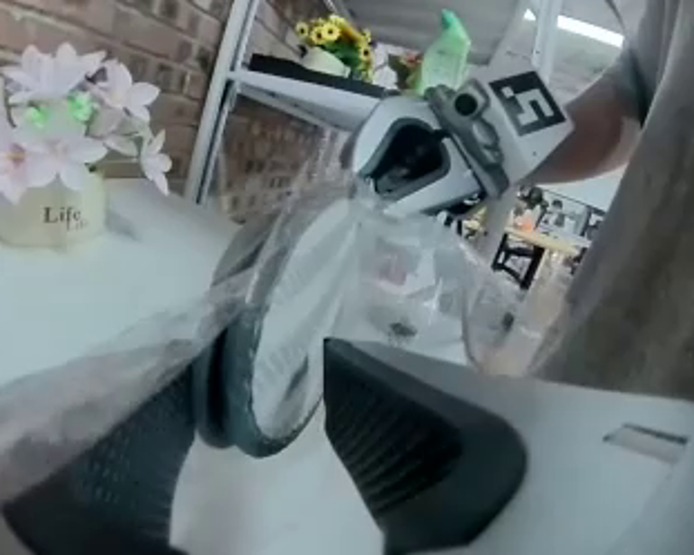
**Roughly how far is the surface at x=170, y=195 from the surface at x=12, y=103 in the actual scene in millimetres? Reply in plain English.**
approx 386 mm

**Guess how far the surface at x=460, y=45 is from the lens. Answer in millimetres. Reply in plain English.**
Close to 559 mm.

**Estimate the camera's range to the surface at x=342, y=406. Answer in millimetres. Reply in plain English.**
106 mm or so.

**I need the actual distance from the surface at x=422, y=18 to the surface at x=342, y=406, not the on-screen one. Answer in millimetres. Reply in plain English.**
Roughly 1236 mm in a straight line.

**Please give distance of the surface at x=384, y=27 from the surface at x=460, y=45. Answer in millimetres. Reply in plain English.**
About 740 mm.

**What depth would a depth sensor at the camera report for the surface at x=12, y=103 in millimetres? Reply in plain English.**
The camera is 145 mm from the surface at x=12, y=103.

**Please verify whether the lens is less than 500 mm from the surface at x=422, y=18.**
no

